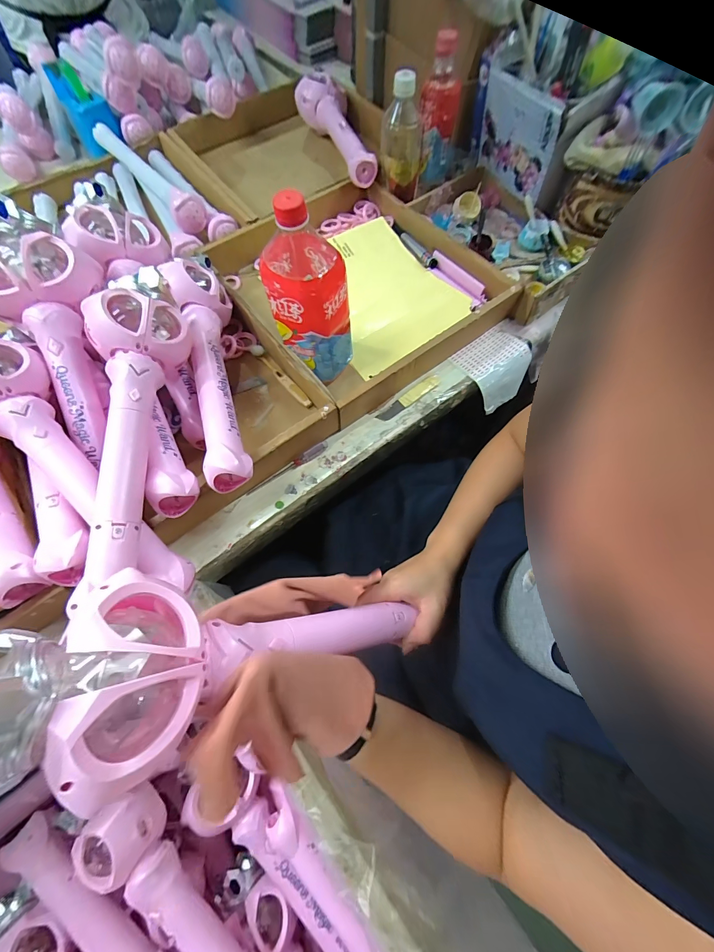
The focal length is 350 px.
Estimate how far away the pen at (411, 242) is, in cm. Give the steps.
Opposite edges: (390, 222), (436, 268)
Actual span across the line of sight ≈ 11.3 cm
Apparent span = √((436 - 390)² + (268 - 222)²) = 65 px
Distance from the camera = focal length · actual span / apparent span = 350 · 11.3 / 65 = 60.8 cm
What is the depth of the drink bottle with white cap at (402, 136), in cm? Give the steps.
Opposite edges: (400, 68), (400, 200)
Actual span across the line of sight ≈ 21.9 cm
Apparent span = 200 - 68 = 132 px
Distance from the camera = focal length · actual span / apparent span = 350 · 21.9 / 132 = 58.1 cm
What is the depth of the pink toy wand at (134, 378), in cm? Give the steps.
Opposite edges: (115, 287), (102, 585)
Actual span across the line of sight ≈ 29.5 cm
Apparent span = √((115 - 102)² + (585 - 287)²) = 298 px
Distance from the camera = focal length · actual span / apparent span = 350 · 29.5 / 298 = 34.6 cm
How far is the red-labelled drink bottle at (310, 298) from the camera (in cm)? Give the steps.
Opposite edges: (277, 192), (336, 377)
Actual span across the line of sight ≈ 23.8 cm
Apparent span = √((336 - 277)² + (377 - 192)²) = 194 px
Distance from the camera = focal length · actual span / apparent span = 350 · 23.8 / 194 = 42.9 cm
